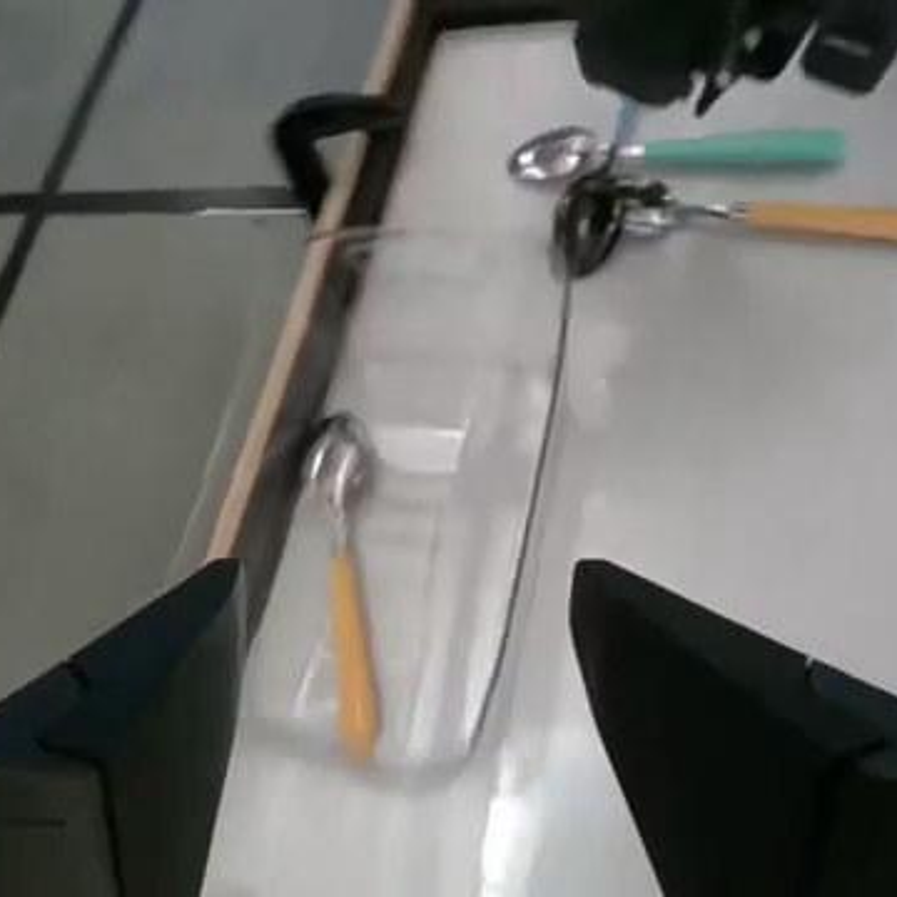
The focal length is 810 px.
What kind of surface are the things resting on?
They are on a smooth, shiny white surface with a raised edge.
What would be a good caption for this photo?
A gripper's view of colourful-handled spoons and a clear plastic container.
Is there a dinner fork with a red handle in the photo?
No, there is no red-handled fork in view.
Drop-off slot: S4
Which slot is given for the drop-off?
The drop-off slot is S4.
The gripper tips — how far from the orange-handled silver spoon located at 345,611? I need it in m.
0.344
